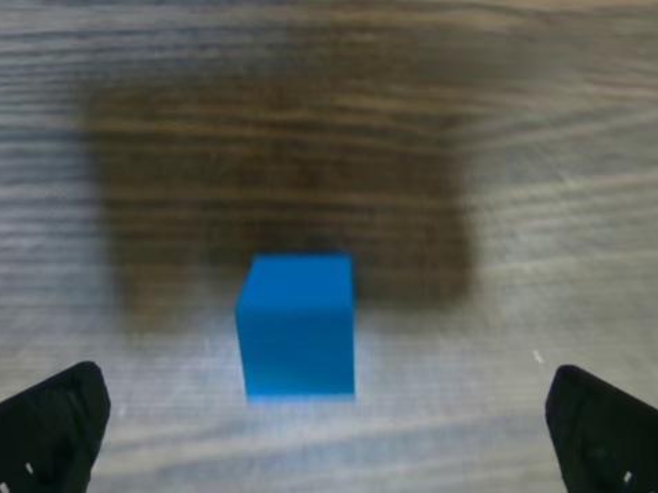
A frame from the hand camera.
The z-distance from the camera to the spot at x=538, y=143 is 108mm.
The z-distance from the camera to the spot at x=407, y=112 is 106mm.
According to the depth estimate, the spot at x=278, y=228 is 116mm from the camera.
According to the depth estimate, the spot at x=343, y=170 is 111mm from the camera.
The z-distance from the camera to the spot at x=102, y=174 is 111mm.
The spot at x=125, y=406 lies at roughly 139mm from the camera.
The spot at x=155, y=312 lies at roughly 126mm from the camera.
